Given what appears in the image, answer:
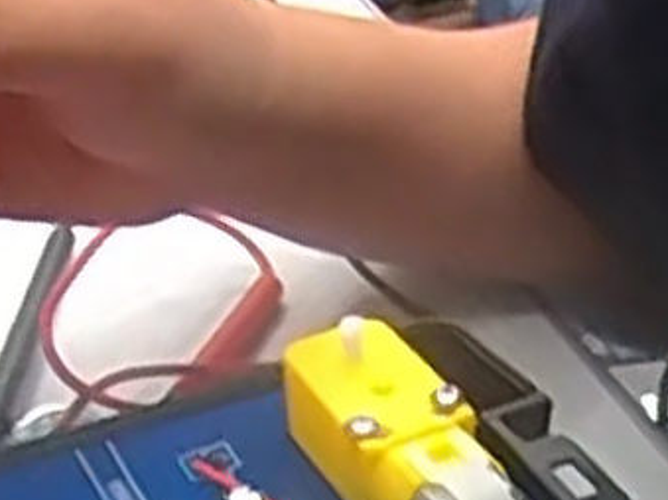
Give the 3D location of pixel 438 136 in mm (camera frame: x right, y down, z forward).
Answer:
(24, -26, 356)

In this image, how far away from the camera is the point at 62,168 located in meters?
0.304

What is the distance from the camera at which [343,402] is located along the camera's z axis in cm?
28.7

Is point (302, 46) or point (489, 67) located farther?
point (489, 67)

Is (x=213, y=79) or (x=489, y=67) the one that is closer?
(x=213, y=79)

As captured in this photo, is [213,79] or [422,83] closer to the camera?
[213,79]

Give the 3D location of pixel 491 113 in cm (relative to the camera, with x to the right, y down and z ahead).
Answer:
(3.7, -3.2, 36.9)

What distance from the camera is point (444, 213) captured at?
36.2 cm

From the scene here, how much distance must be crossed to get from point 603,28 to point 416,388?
0.088 metres

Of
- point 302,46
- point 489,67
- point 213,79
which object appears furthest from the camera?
point 489,67

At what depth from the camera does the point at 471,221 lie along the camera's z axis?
14.47 inches

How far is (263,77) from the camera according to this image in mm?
306

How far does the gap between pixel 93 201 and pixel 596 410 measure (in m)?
0.133

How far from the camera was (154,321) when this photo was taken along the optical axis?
1.290 ft

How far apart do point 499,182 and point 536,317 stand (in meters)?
0.046

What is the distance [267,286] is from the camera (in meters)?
0.407

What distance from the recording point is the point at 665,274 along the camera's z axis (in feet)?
1.132

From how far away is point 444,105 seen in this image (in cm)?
36.0

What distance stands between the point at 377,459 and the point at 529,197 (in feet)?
0.394

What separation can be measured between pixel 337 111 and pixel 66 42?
0.286 ft

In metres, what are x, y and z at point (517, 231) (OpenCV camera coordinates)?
(0.044, -0.005, 0.376)

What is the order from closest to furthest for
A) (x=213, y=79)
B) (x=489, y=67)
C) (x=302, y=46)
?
(x=213, y=79) < (x=302, y=46) < (x=489, y=67)
